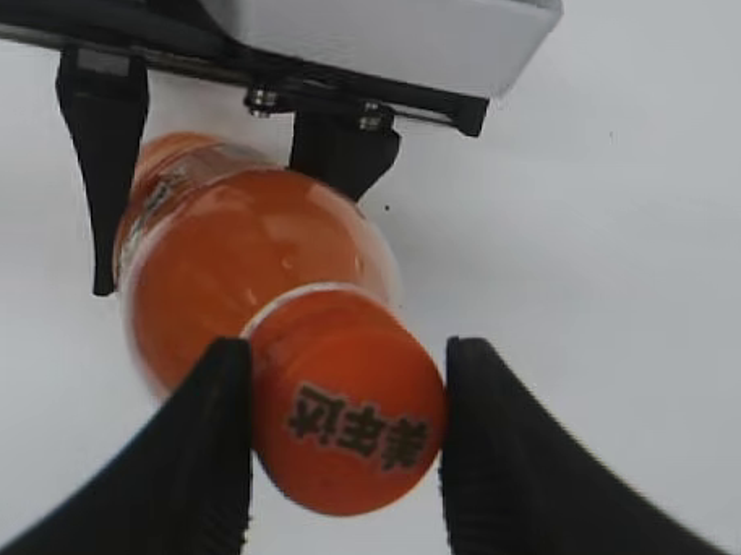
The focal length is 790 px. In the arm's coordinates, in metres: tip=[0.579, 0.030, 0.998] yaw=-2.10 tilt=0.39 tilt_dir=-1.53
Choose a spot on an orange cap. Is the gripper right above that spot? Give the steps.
Orange cap: at (347, 427)
Going straight down, the gripper lands at: (351, 403)
Gap right in the picture ≈ -0.004 m
Gap up in the picture ≈ 0.000 m
Picture right, in the arm's axes = (cos(yaw), sin(yaw)) = (cos(-2.10), sin(-2.10)) = (-0.505, -0.863)
Picture up, in the arm's axes = (-sin(yaw), cos(yaw)) = (0.863, -0.505)
Move = gap right × picture right + gap up × picture up = -0.004 × (-0.505, -0.863) + 0.000 × (0.863, -0.505) = (0.002, 0.003) m
Target = tip + move = (0.579, 0.030) + (0.002, 0.003) = (0.581, 0.033) m
Length of the move = √(0.002² + 0.003²) = 0.004 m
Lined up (within 0.02 m)? 0.004 < 0.02, so yes
